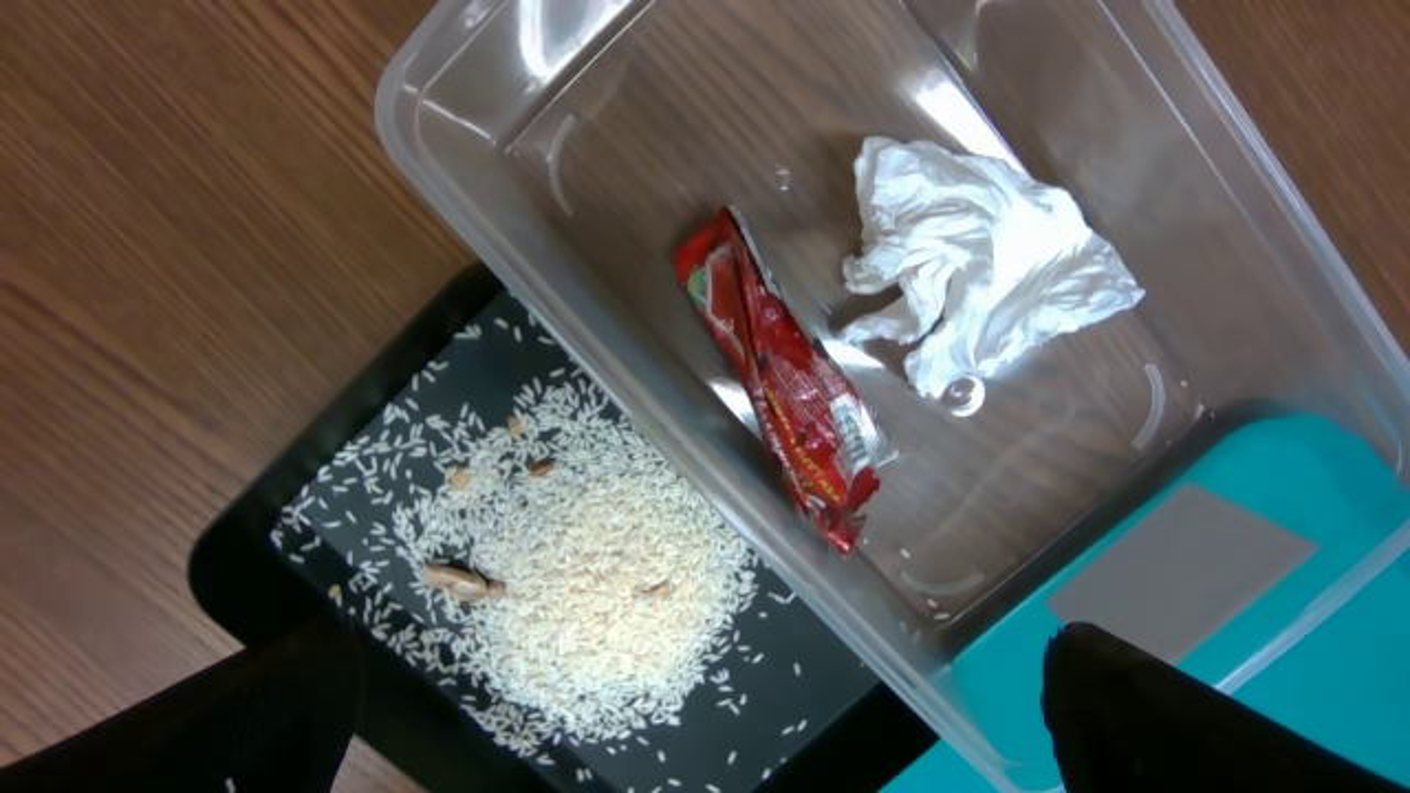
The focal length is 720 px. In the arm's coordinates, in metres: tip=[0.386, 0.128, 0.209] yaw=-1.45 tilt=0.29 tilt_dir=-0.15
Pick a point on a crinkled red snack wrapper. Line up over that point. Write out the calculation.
Crinkled red snack wrapper: pixel (825, 439)
Where the gripper would land: (673, 435)
Offset right in the image ≈ 0.063 m
Offset up in the image ≈ -0.017 m
Image right, in the arm's axes = (cos(yaw), sin(yaw)) = (cos(-1.45), sin(-1.45)) = (0.121, -0.993)
Image up, in the arm's axes = (-sin(yaw), cos(yaw)) = (0.993, 0.121)
Move = offset right × image right + offset up × image up = 0.063 × (0.121, -0.993) + (-0.017) × (0.993, 0.121) = (-0.009, -0.065) m
New position = tip + move = (0.386, 0.128) + (-0.009, -0.065) = (0.377, 0.063) m
Length of the move = √((-0.009)² + (-0.065)²) = 0.066 m
Lined up before moving (within 0.02 m)? 0.066 ≥ 0.02, so no
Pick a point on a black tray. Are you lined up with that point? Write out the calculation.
Black tray: pixel (864, 736)
Where the gripper would land: (673, 435)
Offset right in the image ≈ 0.093 m
Offset up in the image ≈ -0.164 m
Image right, in the arm's axes = (cos(yaw), sin(yaw)) = (cos(-1.45), sin(-1.45)) = (0.121, -0.993)
Image up, in the arm's axes = (-sin(yaw), cos(yaw)) = (0.993, 0.121)
Move = offset right × image right + offset up × image up = 0.093 × (0.121, -0.993) + (-0.164) × (0.993, 0.121) = (-0.152, -0.112) m
New position = tip + move = (0.386, 0.128) + (-0.152, -0.112) = (0.234, 0.016) m
Length of the move = √((-0.152)² + (-0.112)²) = 0.189 m
Lined up (within 0.02 m)? 0.189 ≥ 0.02, so no
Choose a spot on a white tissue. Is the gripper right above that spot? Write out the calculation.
White tissue: pixel (1001, 265)
Where the gripper would land: (673, 435)
Offset right in the image ≈ 0.119 m
Offset up in the image ≈ 0.053 m
Image right, in the arm's axes = (cos(yaw), sin(yaw)) = (cos(-1.45), sin(-1.45)) = (0.121, -0.993)
Image up, in the arm's axes = (-sin(yaw), cos(yaw)) = (0.993, 0.121)
Move = offset right × image right + offset up × image up = 0.119 × (0.121, -0.993) + 0.053 × (0.993, 0.121) = (0.067, -0.112) m
New position = tip + move = (0.386, 0.128) + (0.067, -0.112) = (0.453, 0.016) m
Length of the move = √(0.067² + (-0.112)²) = 0.131 m
Lined up (within 0.02 m)? 0.131 ≥ 0.02, so no
